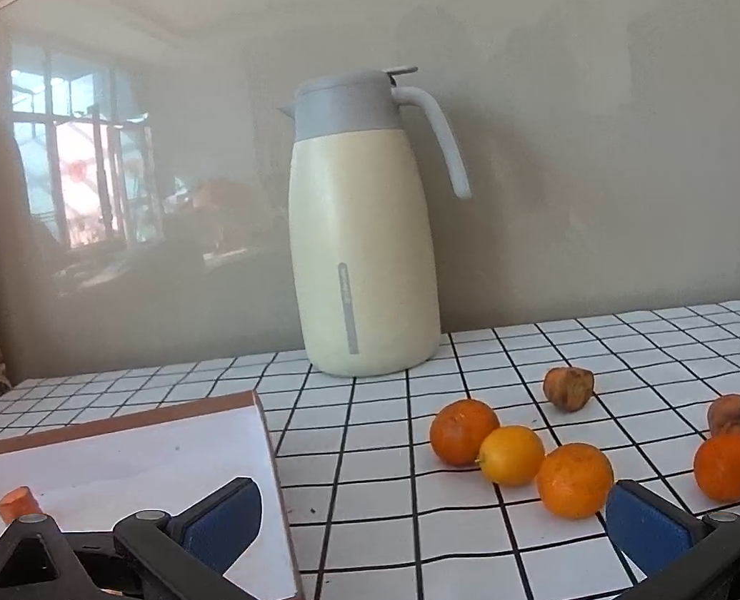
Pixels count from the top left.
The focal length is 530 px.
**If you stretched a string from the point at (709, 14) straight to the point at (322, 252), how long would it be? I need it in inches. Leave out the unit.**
22.0

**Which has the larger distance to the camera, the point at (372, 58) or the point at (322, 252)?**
point at (372, 58)

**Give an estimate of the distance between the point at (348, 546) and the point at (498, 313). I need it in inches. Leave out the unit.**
15.7

